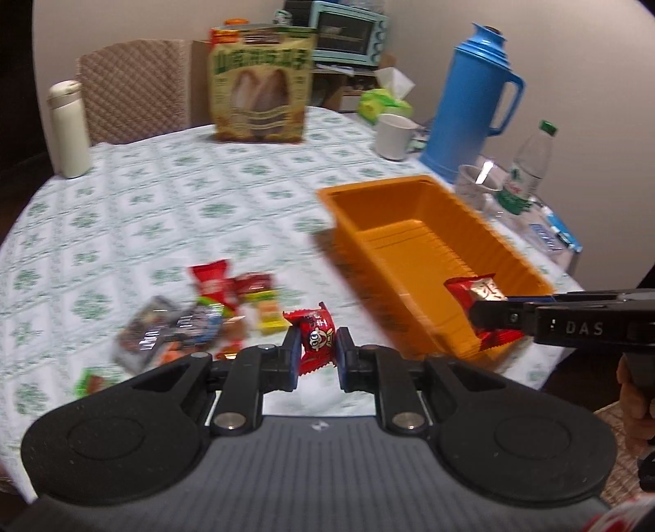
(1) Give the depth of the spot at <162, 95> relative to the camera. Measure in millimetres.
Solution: 953
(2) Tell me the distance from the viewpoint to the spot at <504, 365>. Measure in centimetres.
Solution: 29.8
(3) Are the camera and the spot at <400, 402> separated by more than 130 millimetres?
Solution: No.
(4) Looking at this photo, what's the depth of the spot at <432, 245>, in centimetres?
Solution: 43.3
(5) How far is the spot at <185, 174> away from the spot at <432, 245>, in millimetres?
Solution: 416
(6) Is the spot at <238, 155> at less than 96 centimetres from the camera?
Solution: Yes.
